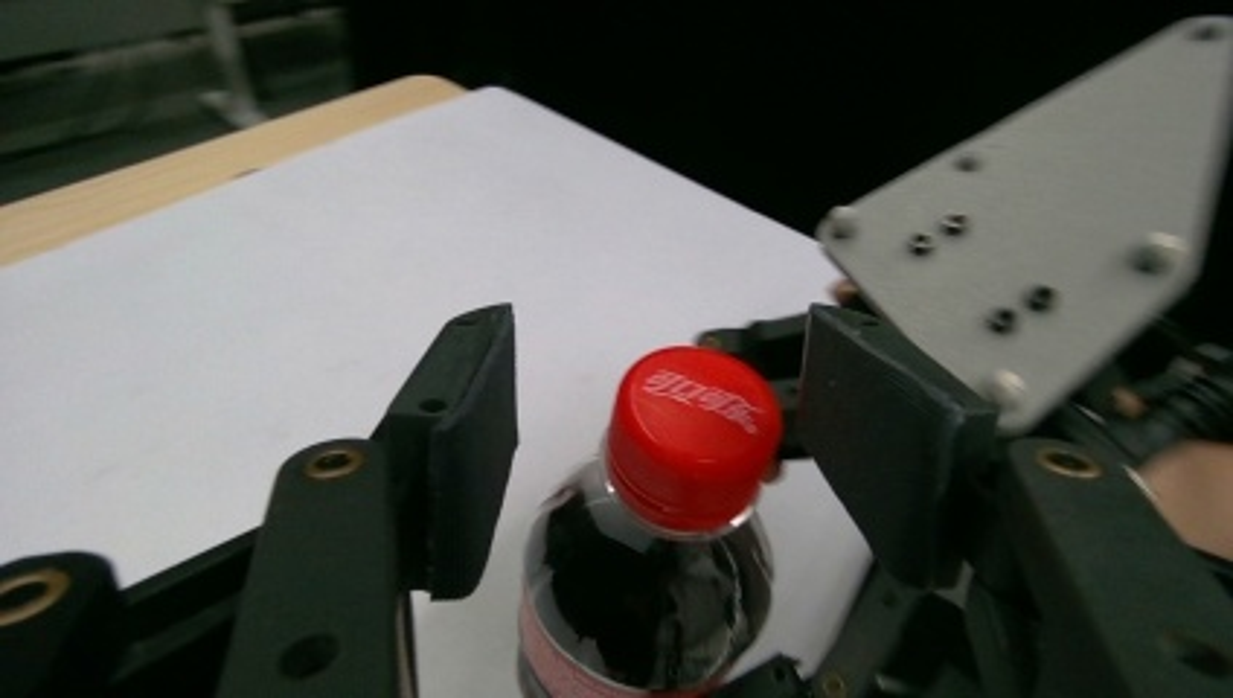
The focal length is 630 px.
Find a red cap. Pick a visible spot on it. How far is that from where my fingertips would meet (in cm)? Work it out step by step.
Where the fingertips would meet: pixel (674, 385), depth ≈ 11.2 cm
Red cap: pixel (696, 428), depth ≈ 12.0 cm
Forward = object depth − fingertip depth = 12.0 − 11.2 = 0.8 cm
Right of the fingertips ≈ 0.5 cm
Down from the fingertips ≈ 0.9 cm
Total distance = √(forward² + right² + down²) = √(0.8² + 0.5² + 0.9²) = 1.3 cm
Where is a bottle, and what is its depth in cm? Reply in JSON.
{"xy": [644, 609], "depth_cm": 13.9}
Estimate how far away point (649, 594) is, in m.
0.139
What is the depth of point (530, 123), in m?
0.591
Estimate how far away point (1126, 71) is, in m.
0.117
